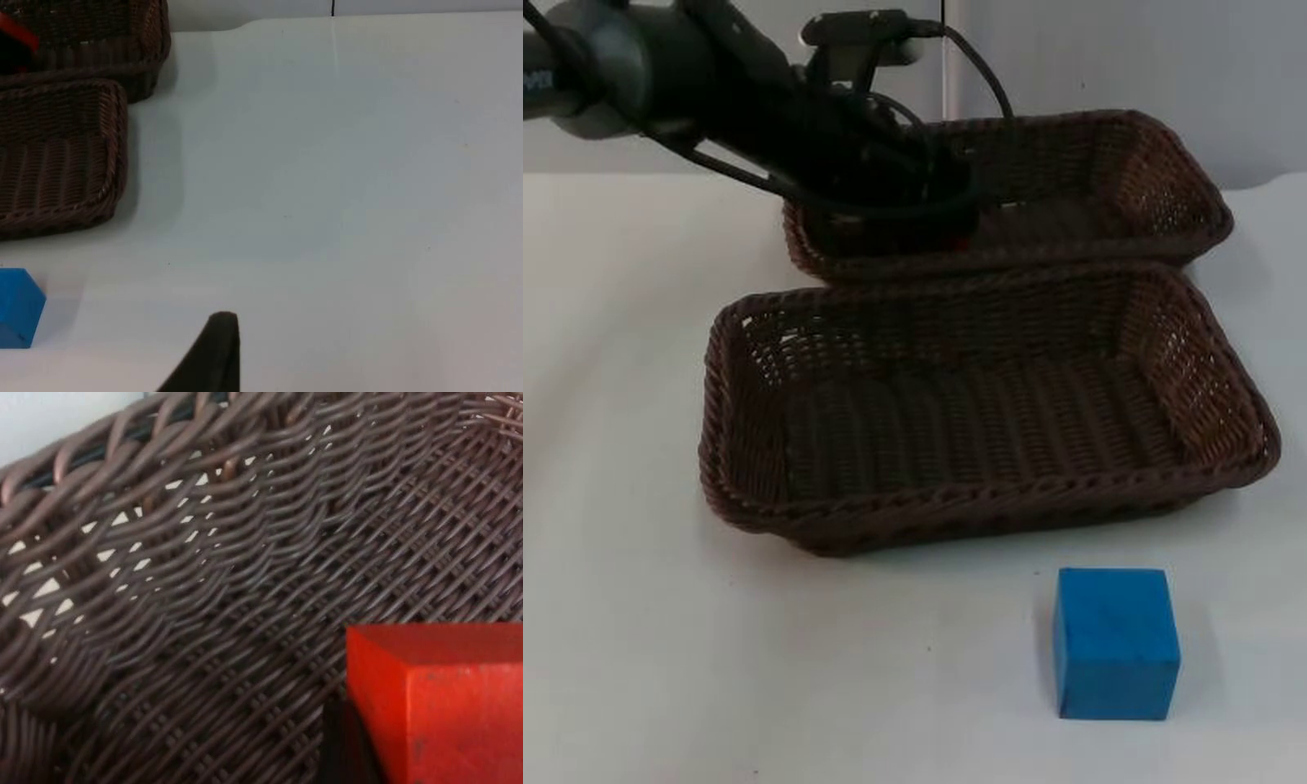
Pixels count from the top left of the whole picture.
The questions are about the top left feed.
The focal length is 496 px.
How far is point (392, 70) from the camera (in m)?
0.638
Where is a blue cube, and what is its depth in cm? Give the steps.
Pixel: (17, 307)
Opposite edges: (23, 269), (23, 348)
Span in pixels = 348 - 269 = 79 px
Physical span ~ 6.6 cm
Depth = focal length * physical span / span in pixels = 496 * 6.6 / 79 = 41.4 cm
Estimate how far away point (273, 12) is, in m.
0.724
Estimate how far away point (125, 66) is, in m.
0.552
